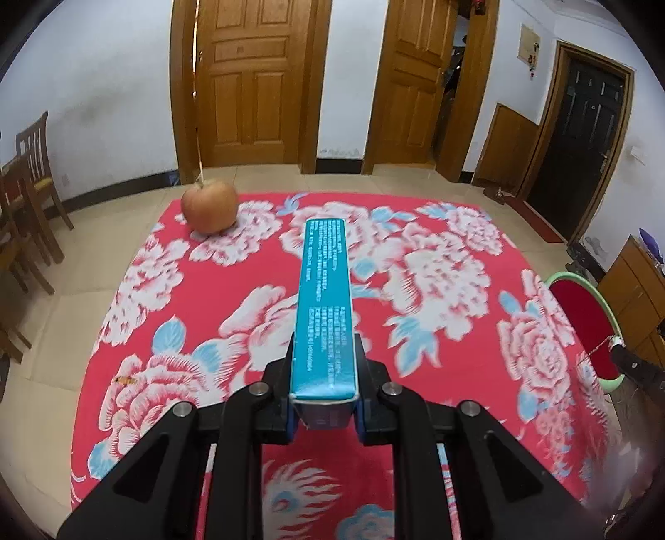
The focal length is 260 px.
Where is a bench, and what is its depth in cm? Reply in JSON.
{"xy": [233, 291], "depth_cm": 22.6}
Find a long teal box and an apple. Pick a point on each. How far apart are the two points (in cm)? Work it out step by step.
Long teal box: at (325, 308), depth ≈ 9.1 cm
Apple: at (209, 205), depth ≈ 24.9 cm
Offset across the image ≈ 15.6 cm
Depth offset = 24.9 - 9.1 = 15.8 cm
Straight-line distance = √(offset across the image² + depth offset²) = √(15.6² + 15.8²) = 22.2 cm
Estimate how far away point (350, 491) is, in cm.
11.6
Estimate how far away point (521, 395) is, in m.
0.165
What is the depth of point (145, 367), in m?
0.156
